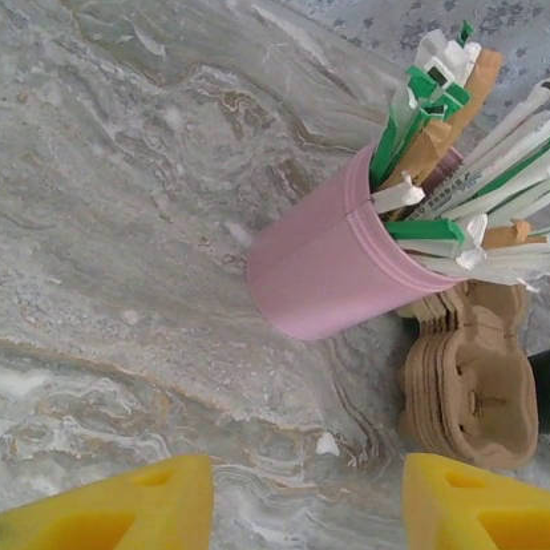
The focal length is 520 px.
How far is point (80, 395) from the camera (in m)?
0.327
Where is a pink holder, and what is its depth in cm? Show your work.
Position in the image: (327, 269)
Endpoints: (299, 202), (372, 316)
Apparent size = sqrt((372 - 299)**2 + (316 - 202)**2) = 135 px
True size ~ 9.4 cm
Distance = focal length * true size / apparent size = 520 * 9.4 / 135 = 36.2 cm
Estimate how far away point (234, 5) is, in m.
0.497
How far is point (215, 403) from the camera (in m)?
0.372
